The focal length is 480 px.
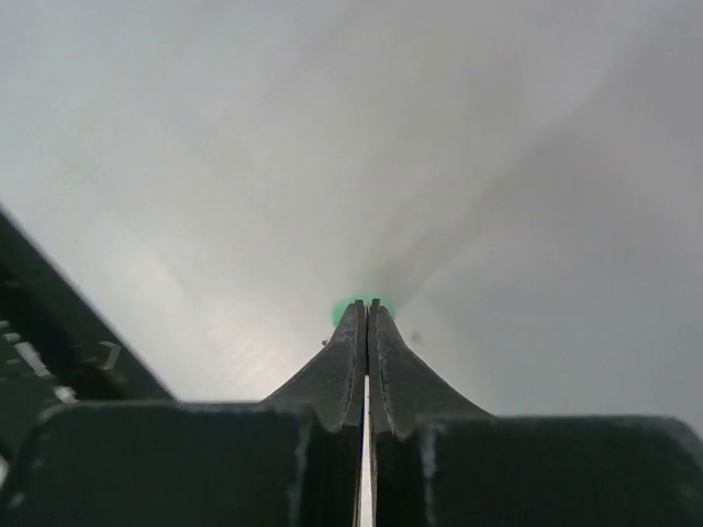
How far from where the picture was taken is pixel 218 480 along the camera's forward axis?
0.101 feet

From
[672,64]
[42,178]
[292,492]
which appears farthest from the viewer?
[42,178]

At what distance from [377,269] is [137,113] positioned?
13.5cm

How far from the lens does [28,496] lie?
0.100 ft

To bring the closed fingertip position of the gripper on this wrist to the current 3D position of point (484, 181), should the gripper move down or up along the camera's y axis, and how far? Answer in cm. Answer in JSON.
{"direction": "up", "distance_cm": 5.3}

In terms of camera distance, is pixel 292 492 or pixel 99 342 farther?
pixel 99 342

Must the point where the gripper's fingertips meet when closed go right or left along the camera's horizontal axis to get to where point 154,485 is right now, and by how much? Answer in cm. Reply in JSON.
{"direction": "left", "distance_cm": 1.8}

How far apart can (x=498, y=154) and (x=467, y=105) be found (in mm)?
26

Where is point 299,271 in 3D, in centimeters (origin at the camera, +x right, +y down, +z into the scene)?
(-2.3, 0.4, 21.7)

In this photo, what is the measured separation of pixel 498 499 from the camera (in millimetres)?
29

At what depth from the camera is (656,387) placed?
7.85 inches

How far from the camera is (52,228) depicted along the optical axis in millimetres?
231

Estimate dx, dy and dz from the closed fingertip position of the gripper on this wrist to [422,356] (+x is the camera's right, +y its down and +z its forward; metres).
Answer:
(0.027, 0.025, 0.062)

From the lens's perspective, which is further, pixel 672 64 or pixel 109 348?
pixel 109 348

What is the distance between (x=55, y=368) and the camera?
0.231 metres

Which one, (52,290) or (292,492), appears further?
(52,290)

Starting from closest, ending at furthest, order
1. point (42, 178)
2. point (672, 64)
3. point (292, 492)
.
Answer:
point (292, 492), point (672, 64), point (42, 178)

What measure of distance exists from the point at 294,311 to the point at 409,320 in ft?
0.170

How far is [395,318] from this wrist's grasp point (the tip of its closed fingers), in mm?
65

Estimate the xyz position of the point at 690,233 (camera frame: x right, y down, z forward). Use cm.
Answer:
(14.7, -1.3, 19.7)

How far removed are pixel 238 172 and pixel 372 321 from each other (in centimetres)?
12.2

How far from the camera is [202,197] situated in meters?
0.222

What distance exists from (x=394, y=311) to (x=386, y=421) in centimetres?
14.5

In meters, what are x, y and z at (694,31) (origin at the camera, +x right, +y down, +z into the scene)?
(0.149, -0.101, 0.197)

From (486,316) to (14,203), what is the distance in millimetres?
229

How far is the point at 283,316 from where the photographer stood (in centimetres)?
21.8

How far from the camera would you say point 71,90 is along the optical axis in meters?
0.230
